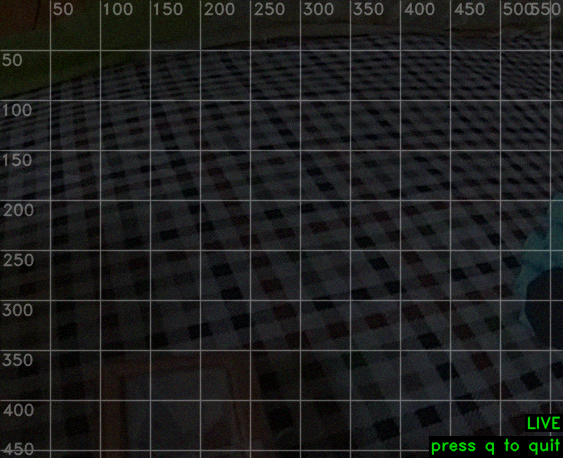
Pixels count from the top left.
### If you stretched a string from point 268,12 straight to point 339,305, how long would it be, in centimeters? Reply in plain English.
The actual distance between point 268,12 and point 339,305 is close to 23.5 centimeters.

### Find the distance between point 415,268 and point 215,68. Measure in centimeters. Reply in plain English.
The 3D distance between point 415,268 and point 215,68 comes to 19.7 centimeters.

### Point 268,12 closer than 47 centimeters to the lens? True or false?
true

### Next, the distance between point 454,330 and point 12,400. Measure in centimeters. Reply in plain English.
distance from point 454,330 to point 12,400 is roughly 14.2 centimeters

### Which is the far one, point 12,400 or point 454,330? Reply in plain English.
Between point 454,330 and point 12,400, the one that lies farther from the camera is point 454,330.

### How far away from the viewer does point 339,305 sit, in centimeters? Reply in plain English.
Relative to the camera, point 339,305 sits at a depth of 16.6 centimeters.

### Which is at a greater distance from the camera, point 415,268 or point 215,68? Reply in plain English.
Of point 415,268 and point 215,68, the one farther from the camera is point 215,68.

